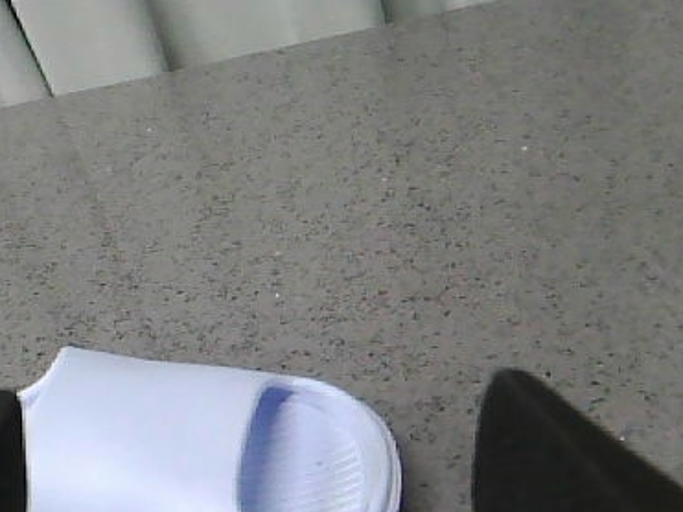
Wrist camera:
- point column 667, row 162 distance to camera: 44.4 cm.
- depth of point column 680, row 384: 34.0 cm.
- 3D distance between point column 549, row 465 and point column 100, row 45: 61.9 cm.
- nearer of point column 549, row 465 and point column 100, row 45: Point column 549, row 465.
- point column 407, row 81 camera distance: 56.9 cm.
